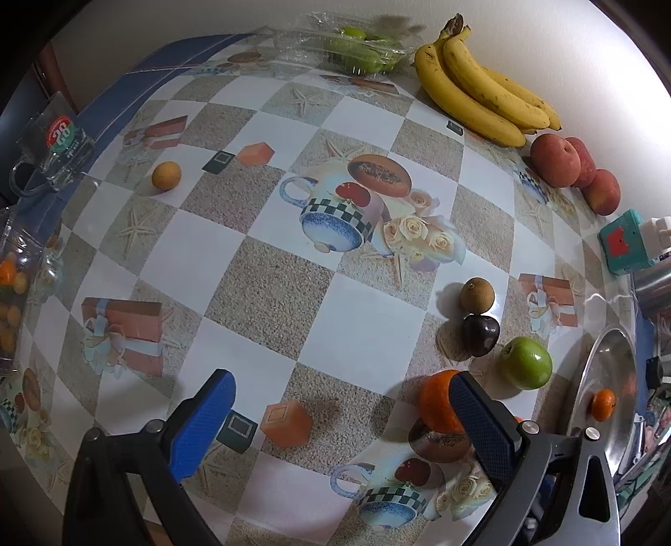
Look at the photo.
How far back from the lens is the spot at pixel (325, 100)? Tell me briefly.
In this image, the depth of the spot at pixel (325, 100) is roughly 20.8 centimeters.
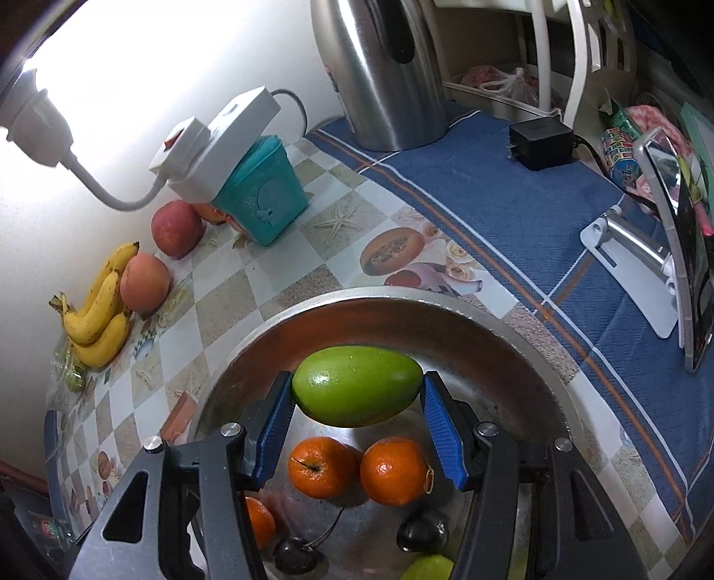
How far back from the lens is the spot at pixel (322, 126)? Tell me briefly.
In this image, the depth of the spot at pixel (322, 126) is roughly 37.2 centimeters.
